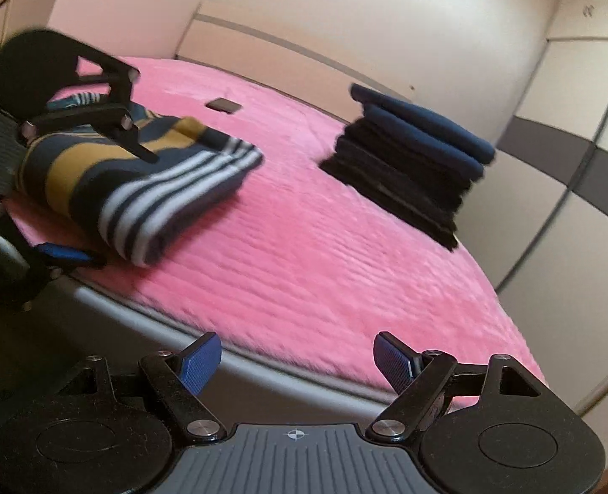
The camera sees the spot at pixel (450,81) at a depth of 1.54 meters.
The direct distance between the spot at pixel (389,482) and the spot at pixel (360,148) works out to 0.64 meters.
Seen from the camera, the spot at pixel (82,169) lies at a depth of 0.17 meters.
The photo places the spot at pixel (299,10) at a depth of 1.38 meters.
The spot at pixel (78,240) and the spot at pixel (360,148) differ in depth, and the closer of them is the spot at pixel (78,240).
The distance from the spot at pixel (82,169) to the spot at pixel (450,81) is 1.96 meters.
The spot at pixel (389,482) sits 0.04 meters from the camera.
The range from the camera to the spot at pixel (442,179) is 0.58 meters.
